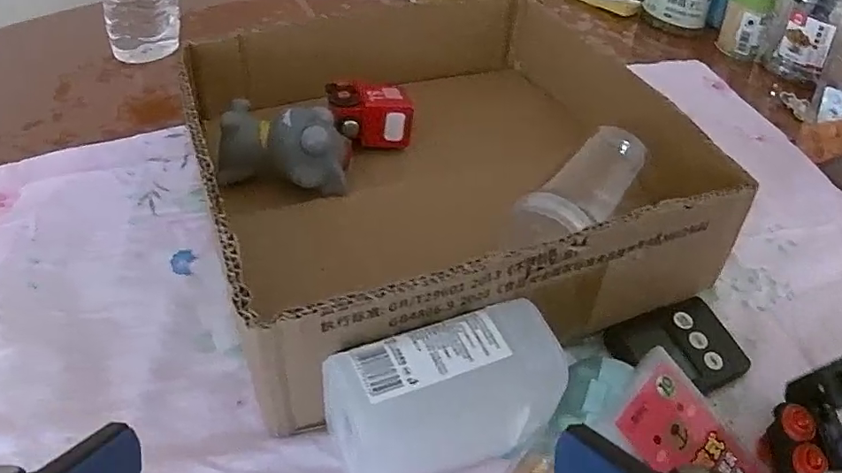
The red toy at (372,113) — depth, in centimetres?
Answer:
37.8 centimetres
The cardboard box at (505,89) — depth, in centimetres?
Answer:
45.8 centimetres
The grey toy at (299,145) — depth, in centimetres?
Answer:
34.4 centimetres
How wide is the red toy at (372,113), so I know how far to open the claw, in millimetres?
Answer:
46 millimetres
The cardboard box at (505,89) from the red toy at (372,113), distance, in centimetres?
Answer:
13.5 centimetres
